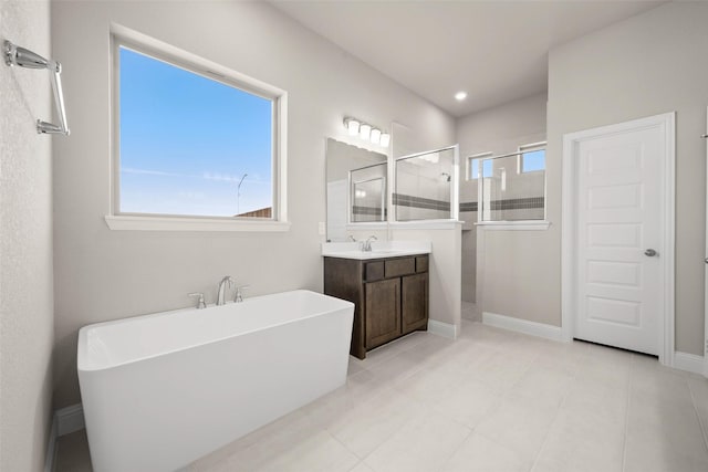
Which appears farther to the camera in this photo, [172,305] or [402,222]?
[402,222]

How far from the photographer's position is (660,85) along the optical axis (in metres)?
2.53

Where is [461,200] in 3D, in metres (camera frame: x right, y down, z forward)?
(1.70, -0.56, 4.78)

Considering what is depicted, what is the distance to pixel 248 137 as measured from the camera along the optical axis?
2.60m

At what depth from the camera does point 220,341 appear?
1.46 m

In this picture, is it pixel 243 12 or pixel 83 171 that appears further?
pixel 243 12

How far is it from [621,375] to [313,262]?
2.62 meters

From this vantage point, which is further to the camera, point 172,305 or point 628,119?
point 628,119

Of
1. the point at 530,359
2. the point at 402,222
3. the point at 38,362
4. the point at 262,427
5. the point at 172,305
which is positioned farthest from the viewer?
the point at 402,222

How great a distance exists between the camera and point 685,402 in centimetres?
194

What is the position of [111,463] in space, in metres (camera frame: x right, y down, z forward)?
(-0.99, 0.93, 1.23)

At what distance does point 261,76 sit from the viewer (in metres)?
2.50

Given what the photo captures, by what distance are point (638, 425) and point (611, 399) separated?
0.27m

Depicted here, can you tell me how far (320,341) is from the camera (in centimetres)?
191

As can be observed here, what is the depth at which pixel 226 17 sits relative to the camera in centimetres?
229

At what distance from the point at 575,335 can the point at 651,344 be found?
0.54 m

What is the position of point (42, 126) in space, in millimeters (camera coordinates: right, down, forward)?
(-1137, -400, 1104)

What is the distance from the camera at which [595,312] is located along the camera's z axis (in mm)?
2895

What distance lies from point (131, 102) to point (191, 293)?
4.42 feet

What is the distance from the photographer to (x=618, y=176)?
108 inches

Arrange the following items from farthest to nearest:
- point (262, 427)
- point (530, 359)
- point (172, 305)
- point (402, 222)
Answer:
point (402, 222), point (530, 359), point (172, 305), point (262, 427)

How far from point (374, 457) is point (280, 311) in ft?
4.30

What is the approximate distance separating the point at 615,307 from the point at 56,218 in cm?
426
